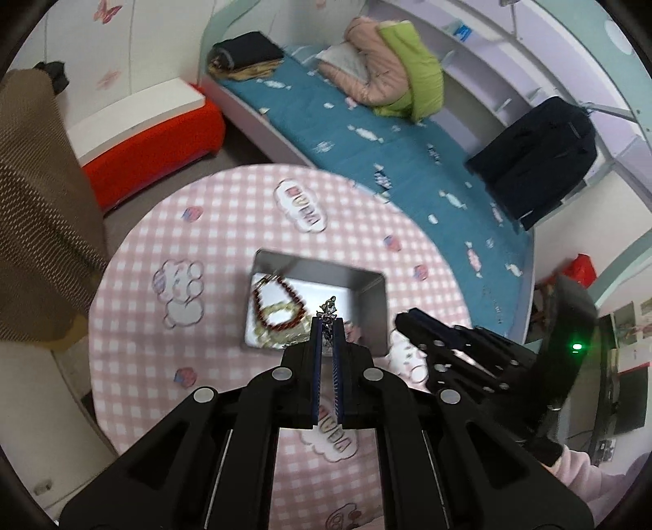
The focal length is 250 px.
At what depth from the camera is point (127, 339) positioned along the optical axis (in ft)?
0.66

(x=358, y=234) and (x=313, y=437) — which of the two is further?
(x=358, y=234)

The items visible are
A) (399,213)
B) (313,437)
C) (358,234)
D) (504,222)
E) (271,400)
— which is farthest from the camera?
(504,222)

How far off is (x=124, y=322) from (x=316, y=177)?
0.34m

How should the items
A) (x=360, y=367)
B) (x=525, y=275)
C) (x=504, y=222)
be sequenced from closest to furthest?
(x=360, y=367)
(x=525, y=275)
(x=504, y=222)

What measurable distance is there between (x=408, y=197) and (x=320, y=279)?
0.74 meters

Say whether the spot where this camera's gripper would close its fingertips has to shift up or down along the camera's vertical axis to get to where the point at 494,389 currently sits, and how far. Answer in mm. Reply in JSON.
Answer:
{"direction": "down", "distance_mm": 48}

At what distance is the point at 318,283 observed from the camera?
1.004ft

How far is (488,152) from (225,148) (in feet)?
4.87

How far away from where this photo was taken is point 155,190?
947 millimetres

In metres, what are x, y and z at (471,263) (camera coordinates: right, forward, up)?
(0.584, 0.891, -0.004)

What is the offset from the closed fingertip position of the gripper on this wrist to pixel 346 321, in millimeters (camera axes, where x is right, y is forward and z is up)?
(26, 175, -39)

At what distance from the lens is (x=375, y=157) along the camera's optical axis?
942 millimetres

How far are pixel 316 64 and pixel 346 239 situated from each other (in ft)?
4.39

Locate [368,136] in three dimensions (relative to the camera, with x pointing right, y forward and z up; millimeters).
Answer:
(186, 998, 554)

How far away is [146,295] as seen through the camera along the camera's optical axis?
228 mm

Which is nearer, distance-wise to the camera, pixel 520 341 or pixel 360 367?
pixel 360 367

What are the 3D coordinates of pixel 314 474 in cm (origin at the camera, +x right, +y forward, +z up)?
(-1.4, 21.0, -24.4)

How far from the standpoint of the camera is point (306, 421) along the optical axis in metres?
0.07

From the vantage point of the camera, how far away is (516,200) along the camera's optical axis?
3.680 feet

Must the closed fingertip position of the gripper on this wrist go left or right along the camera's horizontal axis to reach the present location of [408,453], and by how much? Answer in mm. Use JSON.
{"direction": "right", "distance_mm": 19}

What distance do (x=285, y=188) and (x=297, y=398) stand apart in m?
0.33

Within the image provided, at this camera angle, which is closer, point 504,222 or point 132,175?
point 132,175

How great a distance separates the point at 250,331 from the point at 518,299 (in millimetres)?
1208

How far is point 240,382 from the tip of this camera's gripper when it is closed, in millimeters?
165

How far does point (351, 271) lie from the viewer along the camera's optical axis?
268mm

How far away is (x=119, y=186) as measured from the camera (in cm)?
73.3
